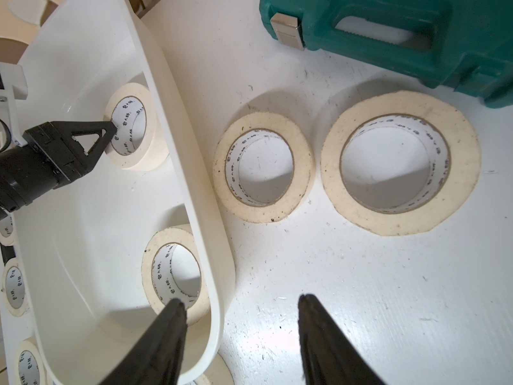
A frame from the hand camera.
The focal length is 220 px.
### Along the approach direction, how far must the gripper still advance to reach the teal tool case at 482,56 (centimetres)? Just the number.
11.5

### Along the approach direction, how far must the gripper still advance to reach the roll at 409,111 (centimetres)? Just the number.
12.9

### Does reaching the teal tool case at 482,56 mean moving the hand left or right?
right

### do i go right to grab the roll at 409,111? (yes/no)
Yes

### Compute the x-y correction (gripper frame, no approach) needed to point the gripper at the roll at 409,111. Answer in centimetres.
right by 14.4 / up by 6.1

